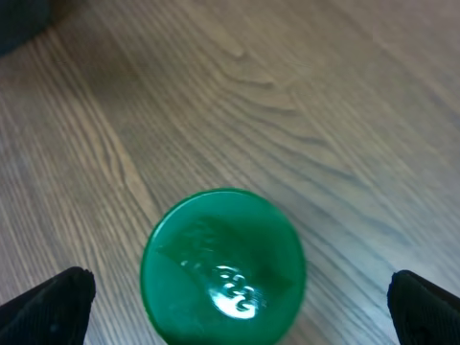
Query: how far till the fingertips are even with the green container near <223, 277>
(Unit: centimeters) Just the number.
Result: 1.9
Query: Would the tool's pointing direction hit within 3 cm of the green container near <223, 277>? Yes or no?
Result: Yes
